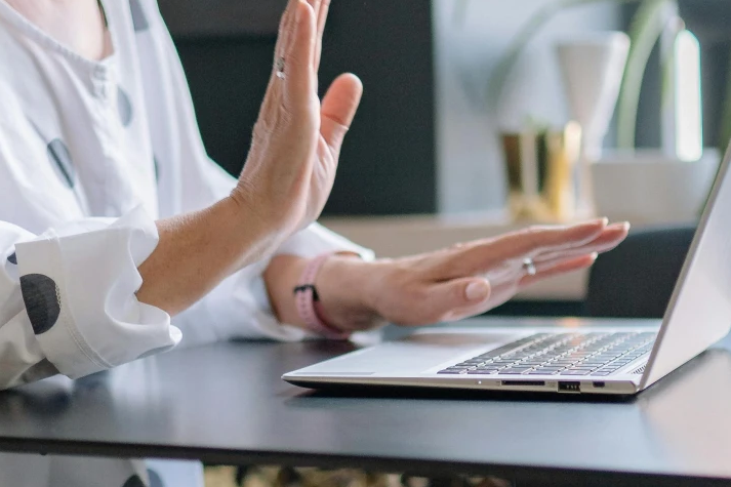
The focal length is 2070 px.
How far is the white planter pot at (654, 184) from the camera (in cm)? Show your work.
Opposite edges: (590, 169), (716, 171)
Physical size ≈ 14.7 cm
Size in the image = √((716 − 590)² + (171 − 169)²) = 126 px
Distance = focal length × physical size ÷ size in the image = 2070 × 14.7 ÷ 126 = 241.5 cm
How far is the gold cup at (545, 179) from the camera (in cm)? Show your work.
Opposite edges: (538, 124), (538, 222)
Physical size ≈ 11.8 cm
Size in the image = 222 − 124 = 98 px
Distance = focal length × physical size ÷ size in the image = 2070 × 11.8 ÷ 98 = 249.2 cm
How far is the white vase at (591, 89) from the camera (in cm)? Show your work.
Opposite edges: (562, 39), (592, 162)
Physical size ≈ 15.9 cm
Size in the image = √((592 − 562)² + (162 − 39)²) = 127 px
Distance = focal length × physical size ÷ size in the image = 2070 × 15.9 ÷ 127 = 259.2 cm
